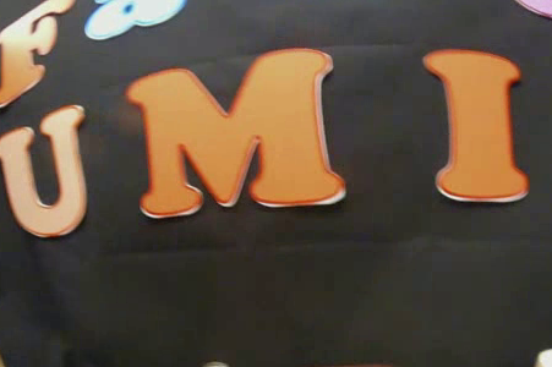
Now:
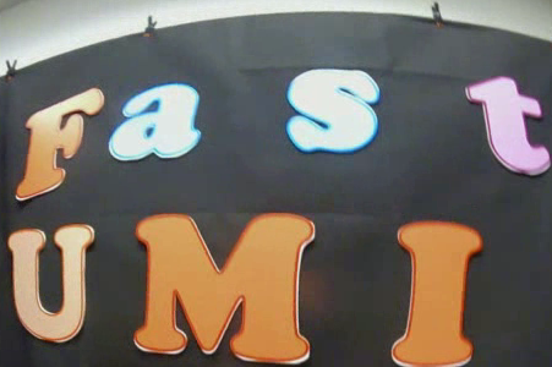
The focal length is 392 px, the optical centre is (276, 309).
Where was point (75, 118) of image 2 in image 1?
[46, 20]
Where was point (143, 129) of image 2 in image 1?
[121, 8]
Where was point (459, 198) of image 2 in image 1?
[484, 34]
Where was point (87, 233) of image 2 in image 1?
[75, 112]
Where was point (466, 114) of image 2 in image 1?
out of view
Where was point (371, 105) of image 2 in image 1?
out of view
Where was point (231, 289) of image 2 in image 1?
[244, 131]
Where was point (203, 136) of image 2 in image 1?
out of view
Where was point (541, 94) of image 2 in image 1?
out of view
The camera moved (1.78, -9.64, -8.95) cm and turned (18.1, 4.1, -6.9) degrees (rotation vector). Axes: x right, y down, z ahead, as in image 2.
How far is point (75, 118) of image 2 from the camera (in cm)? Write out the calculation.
Same point in image 1: (46, 20)
Lens distortion: too large to triangulate
Depth ≈ 86.0 cm
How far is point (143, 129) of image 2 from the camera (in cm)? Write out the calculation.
Same point in image 1: (121, 8)
Lens distortion: too large to triangulate
Depth ≈ 82.6 cm
